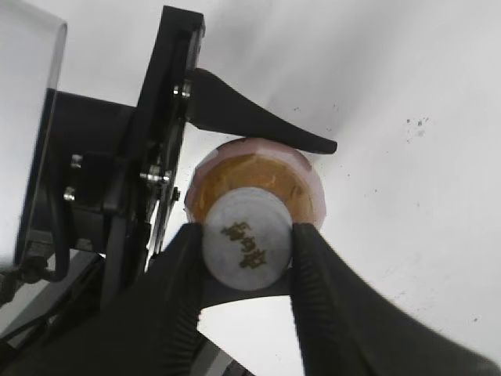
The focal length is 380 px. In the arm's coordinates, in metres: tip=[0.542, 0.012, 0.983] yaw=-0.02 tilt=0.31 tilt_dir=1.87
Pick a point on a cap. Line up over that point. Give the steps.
Cap: at (246, 242)
Where the gripper would land: (248, 254)
Error right in the picture: about 0.001 m
Error up in the picture: about 0.010 m
Picture right, in the arm's axes = (cos(yaw), sin(yaw)) = (cos(-0.02), sin(-0.02)) = (1.000, -0.020)
Picture up, in the arm's axes = (-sin(yaw), cos(yaw)) = (0.020, 1.000)
Move = error right * picture right + error up * picture up = 0.001 * (1.000, -0.020) + 0.010 * (0.020, 1.000) = (0.001, 0.010) m
New position = tip + move = (0.542, 0.012) + (0.001, 0.010) = (0.543, 0.022) m
Length of the move = sqrt(0.001^2 + 0.010^2) = 0.010 m
Already lined up (within 0.02 m)? 0.010 < 0.02, so yes
